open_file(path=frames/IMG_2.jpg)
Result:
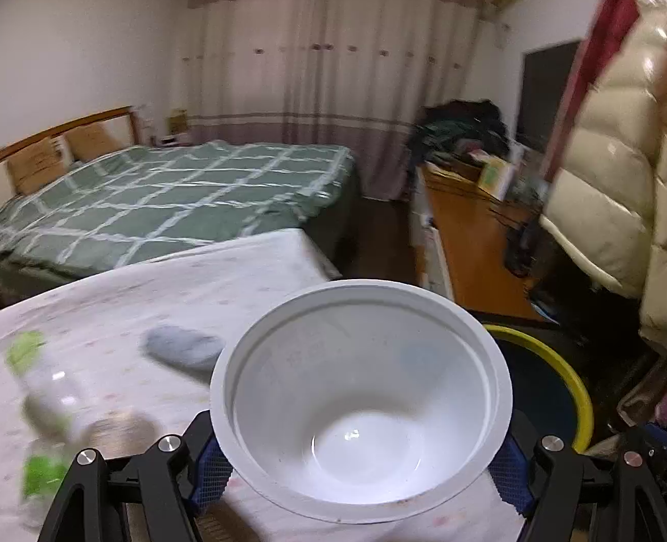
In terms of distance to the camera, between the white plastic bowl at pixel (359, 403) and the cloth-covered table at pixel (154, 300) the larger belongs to the cloth-covered table.
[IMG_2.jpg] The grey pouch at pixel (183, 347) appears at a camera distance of 26 cm.
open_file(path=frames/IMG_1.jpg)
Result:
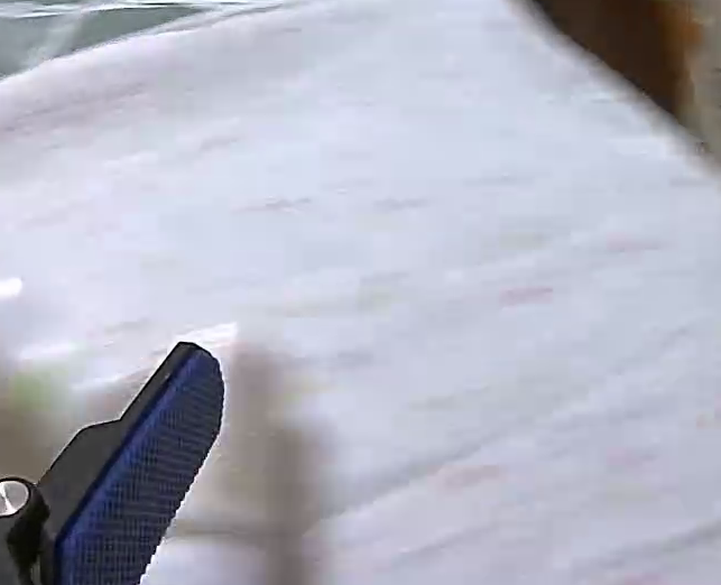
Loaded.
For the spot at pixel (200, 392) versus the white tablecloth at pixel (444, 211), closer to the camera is the spot at pixel (200, 392).
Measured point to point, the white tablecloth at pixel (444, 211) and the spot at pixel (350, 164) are 5 cm apart.
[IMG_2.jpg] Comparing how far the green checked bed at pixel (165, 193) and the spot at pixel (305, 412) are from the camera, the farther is the green checked bed at pixel (165, 193).
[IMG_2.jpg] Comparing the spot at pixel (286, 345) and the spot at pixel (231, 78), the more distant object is the spot at pixel (231, 78).
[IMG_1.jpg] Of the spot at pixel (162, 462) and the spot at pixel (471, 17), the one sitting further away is the spot at pixel (471, 17).
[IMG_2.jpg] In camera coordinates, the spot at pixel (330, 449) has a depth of 11 cm.
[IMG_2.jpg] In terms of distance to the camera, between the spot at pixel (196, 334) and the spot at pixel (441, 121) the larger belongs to the spot at pixel (441, 121).
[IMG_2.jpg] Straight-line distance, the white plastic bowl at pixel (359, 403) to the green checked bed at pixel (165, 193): 142 cm.
